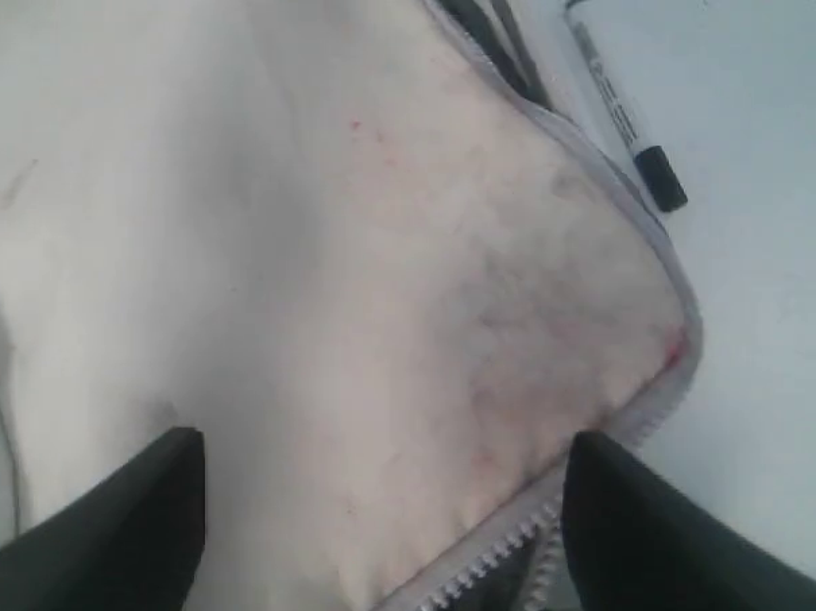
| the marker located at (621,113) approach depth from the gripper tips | 0.24 m. |
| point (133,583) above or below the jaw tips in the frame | Below. |
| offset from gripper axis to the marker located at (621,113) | Right 0.12 m and up 0.04 m. |
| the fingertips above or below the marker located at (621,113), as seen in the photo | Below. |
